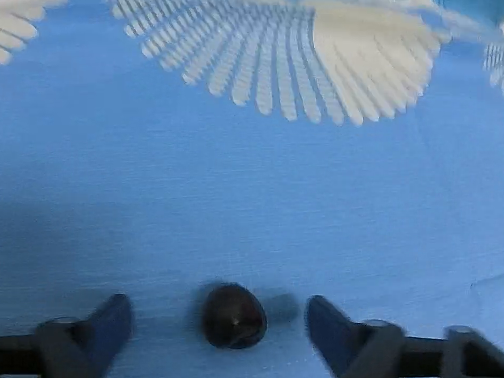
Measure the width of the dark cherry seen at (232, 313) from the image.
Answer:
Roughly 25mm
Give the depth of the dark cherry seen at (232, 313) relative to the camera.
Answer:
Roughly 147mm
